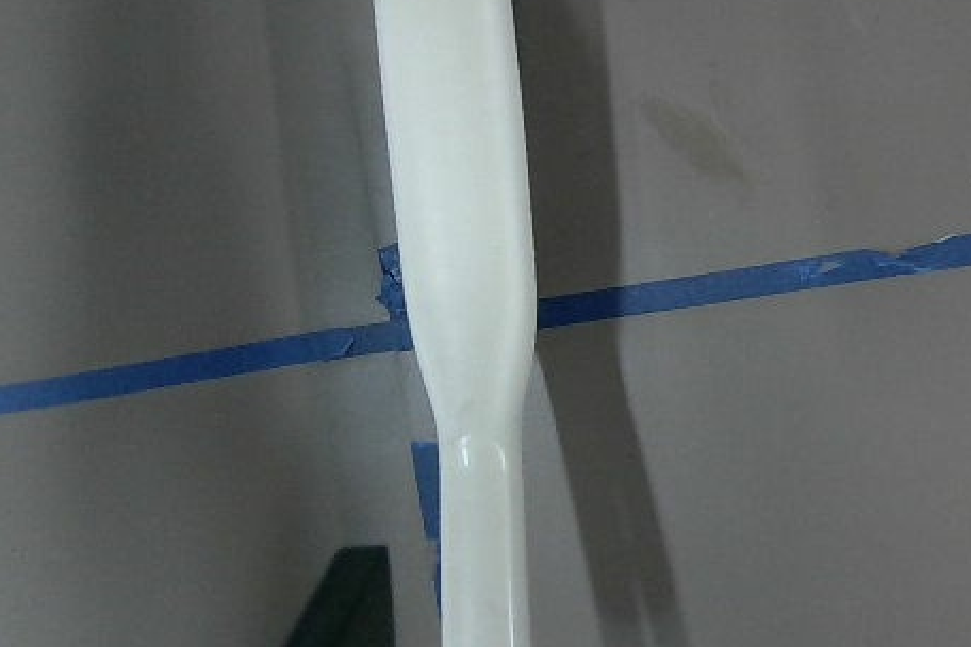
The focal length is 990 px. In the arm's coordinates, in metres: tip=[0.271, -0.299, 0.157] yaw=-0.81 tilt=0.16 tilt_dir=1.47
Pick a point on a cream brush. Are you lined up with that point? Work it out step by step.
Cream brush: at (446, 186)
Where the gripper would land: (706, 398)
Error right in the image ≈ -0.067 m
Error up in the image ≈ 0.067 m
Image right, in the arm's axes = (cos(yaw), sin(yaw)) = (cos(-0.81), sin(-0.81)) = (0.689, -0.724)
Image up, in the arm's axes = (-sin(yaw), cos(yaw)) = (0.724, 0.689)
Move = error right * image right + error up * image up = -0.067 * (0.689, -0.724) + 0.067 * (0.724, 0.689) = (0.002, 0.095) m
New position = tip + move = (0.271, -0.299) + (0.002, 0.095) = (0.273, -0.204) m
Distance to move = sqrt(0.002^2 + 0.095^2) = 0.095 m
Lined up (within 0.02 m)? 0.095 >= 0.02, so no
